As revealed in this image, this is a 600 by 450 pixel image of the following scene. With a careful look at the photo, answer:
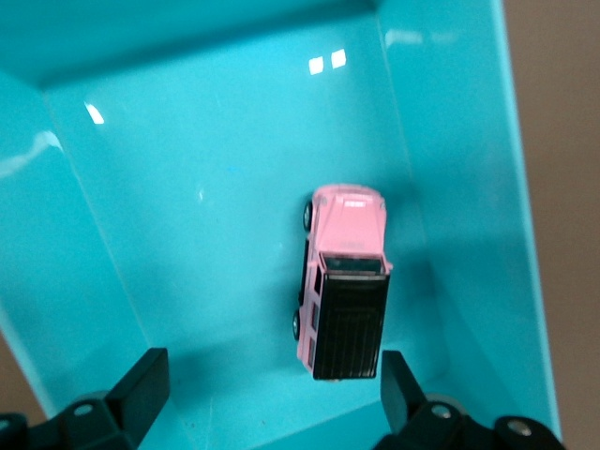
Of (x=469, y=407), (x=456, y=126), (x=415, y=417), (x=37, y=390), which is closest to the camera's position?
(x=415, y=417)

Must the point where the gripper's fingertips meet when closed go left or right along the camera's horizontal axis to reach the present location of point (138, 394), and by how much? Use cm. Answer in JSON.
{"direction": "left", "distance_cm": 4.5}

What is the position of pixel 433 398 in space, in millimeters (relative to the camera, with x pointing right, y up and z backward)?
(65, -86, -179)

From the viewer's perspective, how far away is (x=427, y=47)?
175 millimetres

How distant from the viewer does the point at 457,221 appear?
19.4 centimetres

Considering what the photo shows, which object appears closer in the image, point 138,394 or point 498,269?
point 138,394

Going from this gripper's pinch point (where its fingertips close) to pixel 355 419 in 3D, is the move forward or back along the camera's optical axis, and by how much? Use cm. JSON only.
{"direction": "forward", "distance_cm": 7.1}

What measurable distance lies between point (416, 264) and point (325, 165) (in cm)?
8.7

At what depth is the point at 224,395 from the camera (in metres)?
0.22

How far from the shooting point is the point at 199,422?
0.22m

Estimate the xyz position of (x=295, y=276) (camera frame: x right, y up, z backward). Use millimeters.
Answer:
(-4, -30, -218)

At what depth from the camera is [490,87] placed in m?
0.15

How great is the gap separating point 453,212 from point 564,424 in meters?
0.22

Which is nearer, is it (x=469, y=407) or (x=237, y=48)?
(x=237, y=48)

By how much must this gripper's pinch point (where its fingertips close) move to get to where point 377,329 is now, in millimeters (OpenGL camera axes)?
(49, 7, -21)

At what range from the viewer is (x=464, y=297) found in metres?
0.21

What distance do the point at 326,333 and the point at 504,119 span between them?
12.5 cm

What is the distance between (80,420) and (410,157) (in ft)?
0.65

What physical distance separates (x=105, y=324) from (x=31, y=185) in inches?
2.93

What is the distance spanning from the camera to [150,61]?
0.610ft

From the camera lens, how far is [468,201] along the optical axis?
0.18 m

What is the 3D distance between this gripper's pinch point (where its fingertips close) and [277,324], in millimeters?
58

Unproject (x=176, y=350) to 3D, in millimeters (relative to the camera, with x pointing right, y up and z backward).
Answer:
(-74, -73, -212)

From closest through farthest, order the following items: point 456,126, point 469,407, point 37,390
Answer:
point 37,390
point 456,126
point 469,407

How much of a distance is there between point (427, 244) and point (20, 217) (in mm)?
213

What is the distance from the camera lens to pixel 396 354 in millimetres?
141

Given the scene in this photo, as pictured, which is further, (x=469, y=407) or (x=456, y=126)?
(x=469, y=407)
